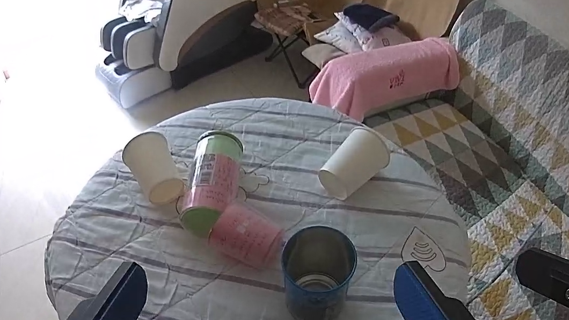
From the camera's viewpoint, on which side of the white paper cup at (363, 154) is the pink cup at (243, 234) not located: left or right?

Right.

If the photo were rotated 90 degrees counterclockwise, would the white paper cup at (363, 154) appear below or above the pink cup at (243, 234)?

Above.

